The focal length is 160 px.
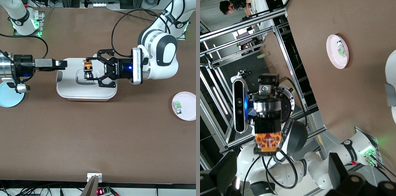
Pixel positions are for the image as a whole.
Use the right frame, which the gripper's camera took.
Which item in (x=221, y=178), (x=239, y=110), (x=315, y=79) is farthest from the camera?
(x=315, y=79)

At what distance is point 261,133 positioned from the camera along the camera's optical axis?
1.017ft

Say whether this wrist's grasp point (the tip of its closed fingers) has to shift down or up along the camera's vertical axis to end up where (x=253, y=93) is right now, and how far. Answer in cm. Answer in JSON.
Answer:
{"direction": "up", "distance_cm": 6.9}

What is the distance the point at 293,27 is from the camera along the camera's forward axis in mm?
1297

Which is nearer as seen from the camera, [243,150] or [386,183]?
[386,183]

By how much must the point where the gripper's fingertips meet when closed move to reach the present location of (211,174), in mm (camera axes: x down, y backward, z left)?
(-5, 52, 48)

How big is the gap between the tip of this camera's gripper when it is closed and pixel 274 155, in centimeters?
17.9

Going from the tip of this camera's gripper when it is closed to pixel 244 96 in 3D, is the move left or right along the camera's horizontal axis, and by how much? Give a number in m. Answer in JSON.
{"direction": "left", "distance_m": 0.098}

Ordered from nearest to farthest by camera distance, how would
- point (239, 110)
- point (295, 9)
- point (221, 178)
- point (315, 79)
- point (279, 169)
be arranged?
point (221, 178)
point (239, 110)
point (279, 169)
point (295, 9)
point (315, 79)

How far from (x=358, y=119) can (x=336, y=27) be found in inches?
20.95

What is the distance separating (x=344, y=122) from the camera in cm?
112.7

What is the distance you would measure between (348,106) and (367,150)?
0.885 feet

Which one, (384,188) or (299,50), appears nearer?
(384,188)

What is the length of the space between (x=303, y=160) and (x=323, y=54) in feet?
2.136

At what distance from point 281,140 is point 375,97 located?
0.553 metres

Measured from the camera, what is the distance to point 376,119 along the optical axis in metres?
0.778

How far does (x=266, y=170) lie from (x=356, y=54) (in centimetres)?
61.3

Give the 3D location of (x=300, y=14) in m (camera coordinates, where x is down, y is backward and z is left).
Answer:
(-0.577, -1.082, -0.018)

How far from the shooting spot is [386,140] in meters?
0.770

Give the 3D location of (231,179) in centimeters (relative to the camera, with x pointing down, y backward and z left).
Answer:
(7.1, -13.5, 5.8)

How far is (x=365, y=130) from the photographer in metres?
0.918

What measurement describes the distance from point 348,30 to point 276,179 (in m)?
0.725

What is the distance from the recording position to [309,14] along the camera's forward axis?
3.167 ft

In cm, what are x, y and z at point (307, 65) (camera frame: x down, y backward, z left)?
(-28.2, -135.9, -8.1)

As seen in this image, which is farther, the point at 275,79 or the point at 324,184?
the point at 324,184

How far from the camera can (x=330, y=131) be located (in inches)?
59.15

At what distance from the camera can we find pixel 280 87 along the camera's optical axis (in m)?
0.389
